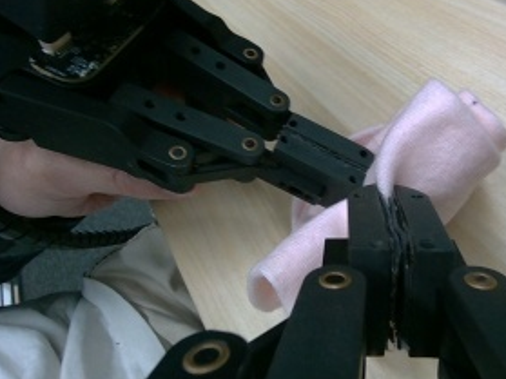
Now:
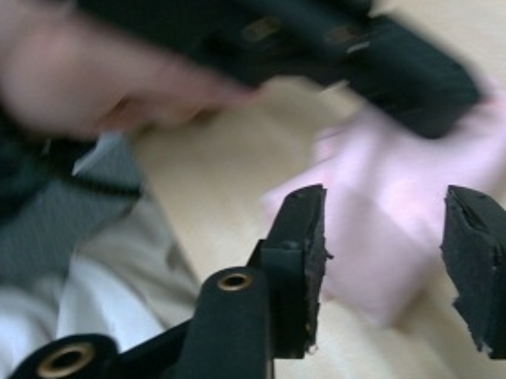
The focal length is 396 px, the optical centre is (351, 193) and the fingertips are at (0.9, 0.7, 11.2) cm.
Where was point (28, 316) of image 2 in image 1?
[40, 333]
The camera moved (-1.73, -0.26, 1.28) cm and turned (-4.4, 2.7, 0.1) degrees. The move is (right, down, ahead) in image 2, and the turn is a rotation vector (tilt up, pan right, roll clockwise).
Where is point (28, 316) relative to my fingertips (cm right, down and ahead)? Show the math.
Same point in image 1: (40, 333)
Lens distortion: small
Without the rotation = (40, 333) rotated by (4.4, -2.7, -0.1) degrees = (17, 305)
Parallax in x = 17 − 28 = -11 px
Pixels from centre = 17 − 351 = -334 px
Depth = (focal length × move right − pixels from centre × move ahead) ÷ parallax = (396 × (-1.73) − (-334) × 1.28) ÷ (-11) = (-685.08 − (-427.52)) ÷ (-11) = -257.56 ÷ (-11) = 23.4 cm
Right of the camera ≈ -19.3 cm
Down from the camera ≈ 7.4 cm
Offset = (right, down, depth) − fingertips = (-19.3, 7.4, 23.4) − (0.9, 0.7, 11.2) = (-20.2, 6.7, 12.2) cm
Between the fingers? no
